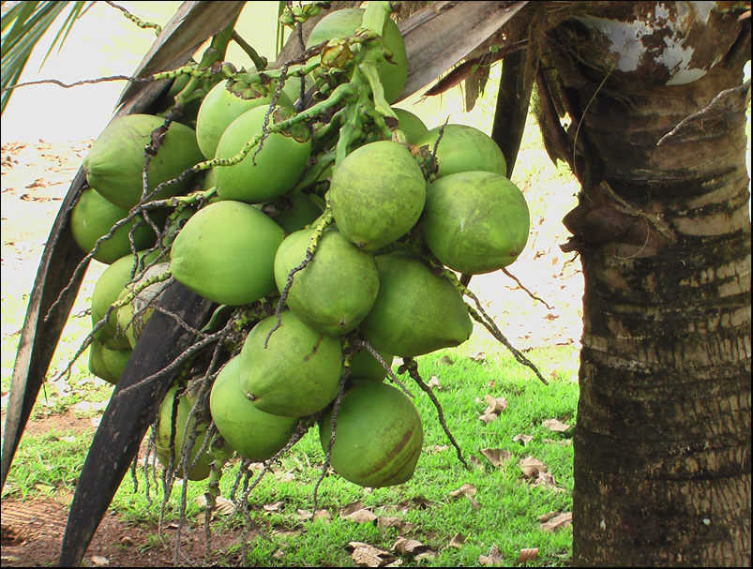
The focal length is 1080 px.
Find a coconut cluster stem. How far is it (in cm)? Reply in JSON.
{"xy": [302, 266], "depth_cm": 177.7}
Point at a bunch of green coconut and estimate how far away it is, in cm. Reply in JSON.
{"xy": [299, 257], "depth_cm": 182.1}
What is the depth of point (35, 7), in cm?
238.4
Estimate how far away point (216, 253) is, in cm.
188.5
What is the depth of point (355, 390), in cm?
202.3
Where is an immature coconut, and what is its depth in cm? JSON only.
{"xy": [128, 159], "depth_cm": 216.2}
